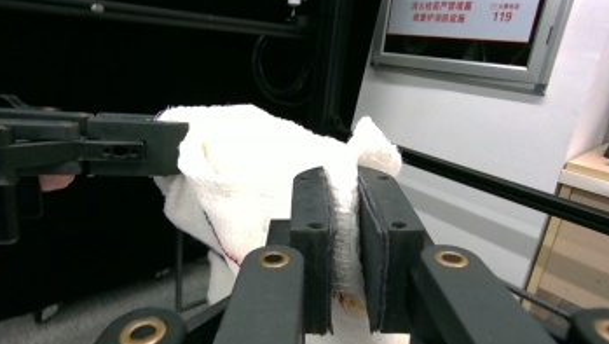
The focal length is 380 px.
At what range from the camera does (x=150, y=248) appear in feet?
4.693

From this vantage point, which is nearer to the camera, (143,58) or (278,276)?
(278,276)

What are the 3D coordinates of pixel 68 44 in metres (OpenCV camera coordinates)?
(-0.579, -0.314, 0.935)

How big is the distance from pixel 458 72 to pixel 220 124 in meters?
1.243

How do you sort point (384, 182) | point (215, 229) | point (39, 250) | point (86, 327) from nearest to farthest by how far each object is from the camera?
point (384, 182) < point (215, 229) < point (39, 250) < point (86, 327)

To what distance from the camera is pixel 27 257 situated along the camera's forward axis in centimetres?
115.3

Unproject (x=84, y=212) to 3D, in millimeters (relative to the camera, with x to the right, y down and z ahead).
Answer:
(-698, 128, 1206)

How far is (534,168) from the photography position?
112.8cm

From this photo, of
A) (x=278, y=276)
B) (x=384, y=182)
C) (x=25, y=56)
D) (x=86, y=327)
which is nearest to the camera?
(x=278, y=276)

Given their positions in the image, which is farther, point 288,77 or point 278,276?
point 288,77

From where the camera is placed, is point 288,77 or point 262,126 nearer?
point 262,126

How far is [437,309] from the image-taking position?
62 mm

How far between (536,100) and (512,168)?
0.215 metres

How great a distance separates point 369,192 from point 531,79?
121.3 centimetres

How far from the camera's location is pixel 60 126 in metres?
0.147

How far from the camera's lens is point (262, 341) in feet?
0.167

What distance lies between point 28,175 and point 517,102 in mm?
1261

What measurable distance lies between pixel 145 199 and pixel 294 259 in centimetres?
137.8

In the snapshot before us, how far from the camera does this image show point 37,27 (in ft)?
2.894

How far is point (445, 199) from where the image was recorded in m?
1.372

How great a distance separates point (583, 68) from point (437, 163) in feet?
1.511

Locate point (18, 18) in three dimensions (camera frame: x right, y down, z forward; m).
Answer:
(-0.642, -0.345, 0.853)

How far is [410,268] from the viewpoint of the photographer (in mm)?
77
